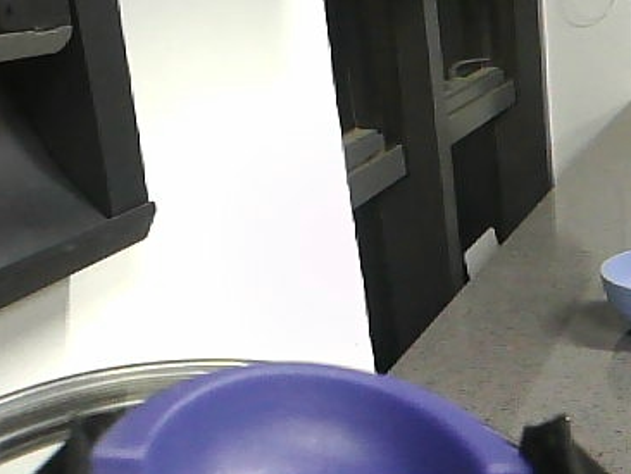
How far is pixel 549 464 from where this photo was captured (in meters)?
0.10

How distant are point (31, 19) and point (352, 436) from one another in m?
0.39

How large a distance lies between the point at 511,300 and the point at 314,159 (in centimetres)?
44.3

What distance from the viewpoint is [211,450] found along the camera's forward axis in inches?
4.36

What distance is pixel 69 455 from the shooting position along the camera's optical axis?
10.2cm

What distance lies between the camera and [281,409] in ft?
0.39

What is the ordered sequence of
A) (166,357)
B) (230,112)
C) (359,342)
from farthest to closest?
(359,342), (230,112), (166,357)

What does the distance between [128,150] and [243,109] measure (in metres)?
0.24

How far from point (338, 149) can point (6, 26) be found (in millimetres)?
467

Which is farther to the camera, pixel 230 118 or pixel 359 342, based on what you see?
pixel 359 342

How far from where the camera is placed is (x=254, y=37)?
726mm

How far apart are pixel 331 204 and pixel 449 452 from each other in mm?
753

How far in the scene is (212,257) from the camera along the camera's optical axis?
0.69m

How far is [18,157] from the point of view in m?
0.47

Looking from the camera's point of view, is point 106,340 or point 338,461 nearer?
point 338,461

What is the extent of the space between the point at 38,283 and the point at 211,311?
0.25m

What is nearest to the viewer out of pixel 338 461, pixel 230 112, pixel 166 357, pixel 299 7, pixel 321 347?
pixel 338 461

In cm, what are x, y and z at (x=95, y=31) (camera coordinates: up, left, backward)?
(11.0, 11.7, -45.9)

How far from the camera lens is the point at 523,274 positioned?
1.24 meters

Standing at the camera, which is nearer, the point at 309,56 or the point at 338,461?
the point at 338,461

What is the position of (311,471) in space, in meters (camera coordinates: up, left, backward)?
(-0.031, 0.001, -0.113)

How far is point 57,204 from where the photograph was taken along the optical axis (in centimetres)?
47.5

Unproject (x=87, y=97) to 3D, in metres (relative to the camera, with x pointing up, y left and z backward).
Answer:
(0.075, 0.123, -0.462)
